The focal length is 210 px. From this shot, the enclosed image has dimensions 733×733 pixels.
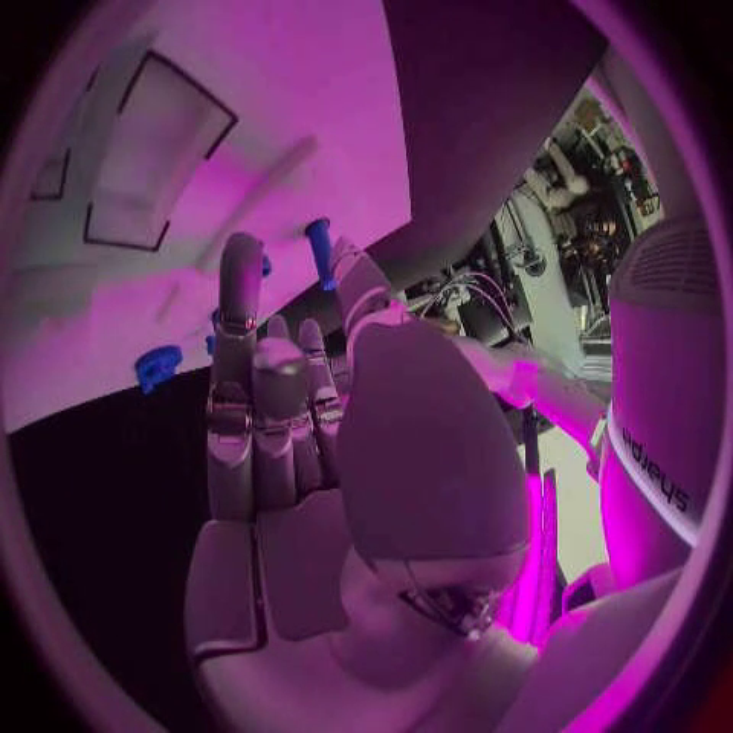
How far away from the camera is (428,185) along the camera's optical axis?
0.546 feet

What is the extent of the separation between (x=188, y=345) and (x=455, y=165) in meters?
0.338

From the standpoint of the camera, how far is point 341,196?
0.134m

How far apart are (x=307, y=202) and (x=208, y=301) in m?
0.119

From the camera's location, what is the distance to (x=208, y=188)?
0.071 metres

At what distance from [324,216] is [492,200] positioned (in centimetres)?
27.7

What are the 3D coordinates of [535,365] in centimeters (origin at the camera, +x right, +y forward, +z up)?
(40.8, 38.6, 0.1)

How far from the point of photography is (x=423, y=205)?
0.200 m

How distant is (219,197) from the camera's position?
80 mm

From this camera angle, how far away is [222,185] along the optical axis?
0.244 feet

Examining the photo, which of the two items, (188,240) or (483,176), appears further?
(483,176)

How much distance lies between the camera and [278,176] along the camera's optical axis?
3.56 inches

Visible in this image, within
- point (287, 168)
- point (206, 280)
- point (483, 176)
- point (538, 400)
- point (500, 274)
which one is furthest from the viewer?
point (500, 274)

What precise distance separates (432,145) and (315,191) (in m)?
0.094

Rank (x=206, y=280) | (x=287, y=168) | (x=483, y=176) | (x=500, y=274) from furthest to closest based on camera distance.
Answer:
(x=500, y=274), (x=483, y=176), (x=206, y=280), (x=287, y=168)

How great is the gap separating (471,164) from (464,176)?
0.020 metres

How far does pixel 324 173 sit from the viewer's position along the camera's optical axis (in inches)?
4.17

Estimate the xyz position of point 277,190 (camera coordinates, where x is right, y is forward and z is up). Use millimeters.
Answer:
(-50, 99, 83)

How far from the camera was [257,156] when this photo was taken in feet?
0.237

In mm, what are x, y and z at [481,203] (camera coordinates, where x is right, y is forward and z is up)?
(183, 247, 199)

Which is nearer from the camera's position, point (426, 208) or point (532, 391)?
point (426, 208)

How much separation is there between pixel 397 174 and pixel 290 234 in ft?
0.306

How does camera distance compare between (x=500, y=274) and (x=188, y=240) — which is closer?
(x=188, y=240)
